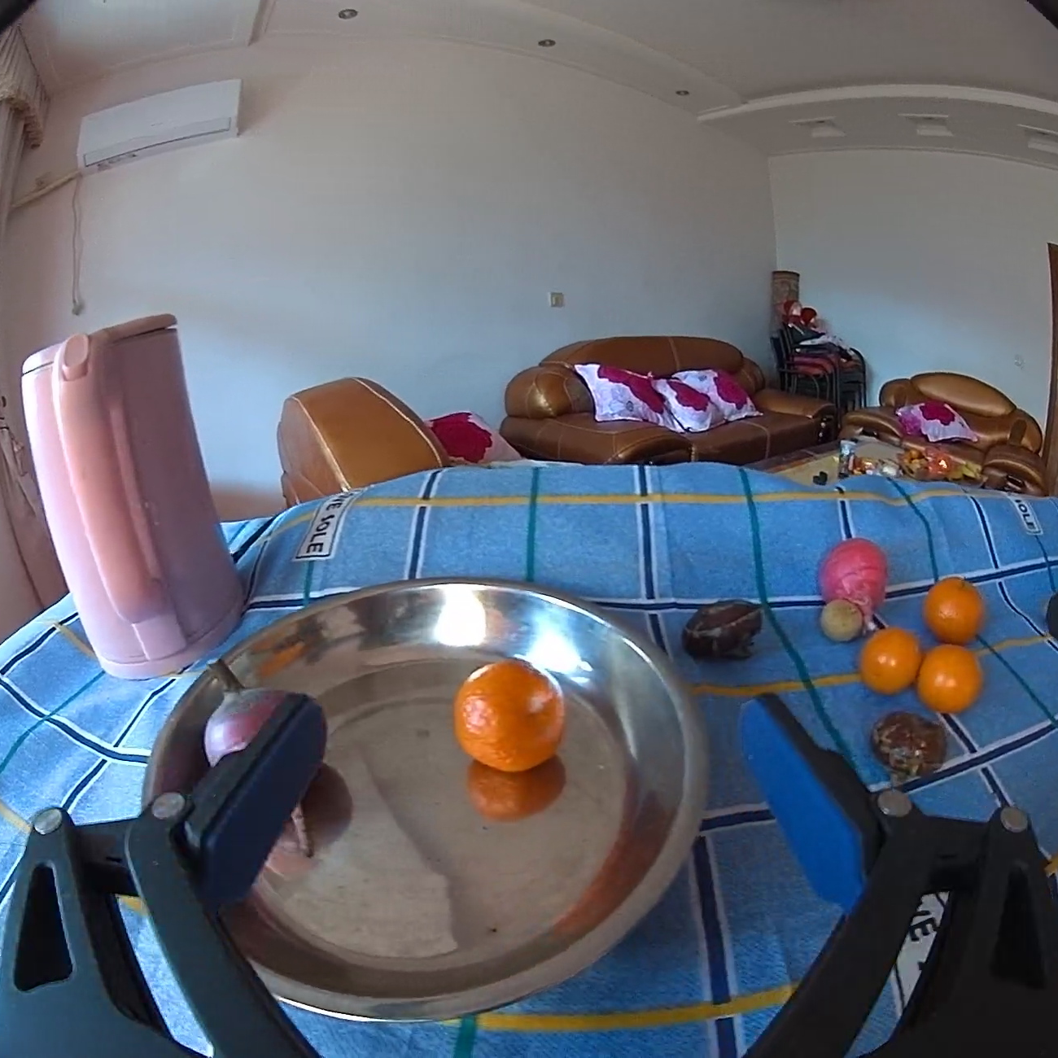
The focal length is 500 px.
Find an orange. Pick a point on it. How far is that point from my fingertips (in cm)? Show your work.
Where the fingertips would meet: at (529, 686), depth ~ 13.1 cm
Orange: at (505, 706), depth ~ 18.9 cm
Ahead = object depth - fingertip depth = 18.9 - 13.1 = 5.8 cm
Right of the fingertips ~ -0.9 cm
Down from the fingertips ~ 2.4 cm
Total distance = sqrt(ahead**2 + right**2 + down**2) = sqrt(5.8**2 + (-0.9)**2 + 2.4**2) = 6.3 cm
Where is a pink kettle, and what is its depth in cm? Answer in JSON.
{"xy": [189, 589], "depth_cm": 27.5}
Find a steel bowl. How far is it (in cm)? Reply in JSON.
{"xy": [429, 902], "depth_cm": 14.5}
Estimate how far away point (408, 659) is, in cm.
27.3
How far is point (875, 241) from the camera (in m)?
2.721
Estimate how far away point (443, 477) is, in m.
0.374
